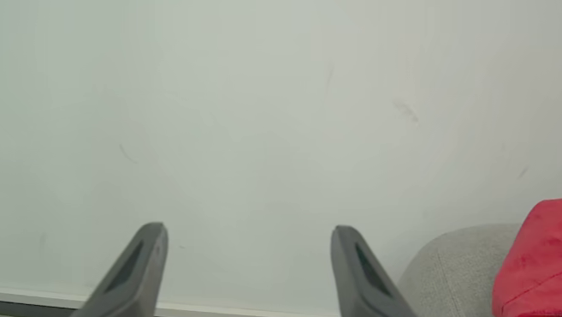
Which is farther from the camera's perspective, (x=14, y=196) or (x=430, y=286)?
(x=14, y=196)

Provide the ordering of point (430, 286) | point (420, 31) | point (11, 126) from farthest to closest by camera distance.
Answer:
point (11, 126) > point (420, 31) > point (430, 286)

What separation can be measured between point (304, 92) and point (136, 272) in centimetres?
52.6

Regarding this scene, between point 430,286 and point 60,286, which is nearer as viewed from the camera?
point 430,286

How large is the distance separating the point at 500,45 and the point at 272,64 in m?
0.286

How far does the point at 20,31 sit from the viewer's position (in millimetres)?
623

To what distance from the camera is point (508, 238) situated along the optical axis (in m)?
0.434

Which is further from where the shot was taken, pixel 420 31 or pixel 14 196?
pixel 14 196

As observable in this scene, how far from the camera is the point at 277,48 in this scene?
0.584 m

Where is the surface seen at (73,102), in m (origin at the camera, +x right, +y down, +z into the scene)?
(-0.326, -0.088, 0.649)

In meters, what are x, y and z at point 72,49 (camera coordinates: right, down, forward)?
(-0.310, -0.161, 0.622)

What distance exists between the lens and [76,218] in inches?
28.25

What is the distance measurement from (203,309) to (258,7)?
51.5 cm

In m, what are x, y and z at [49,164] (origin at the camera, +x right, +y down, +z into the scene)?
(-0.394, 0.008, 0.689)

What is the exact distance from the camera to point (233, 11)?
0.577 meters

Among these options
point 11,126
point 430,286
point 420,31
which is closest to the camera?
point 430,286

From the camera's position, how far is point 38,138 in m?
0.677

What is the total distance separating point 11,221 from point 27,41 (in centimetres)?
33.5

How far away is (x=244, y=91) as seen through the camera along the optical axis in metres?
0.609

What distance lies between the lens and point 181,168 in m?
0.660

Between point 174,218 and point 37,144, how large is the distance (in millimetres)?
259

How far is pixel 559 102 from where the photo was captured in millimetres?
558

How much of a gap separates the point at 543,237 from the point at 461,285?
0.098 m
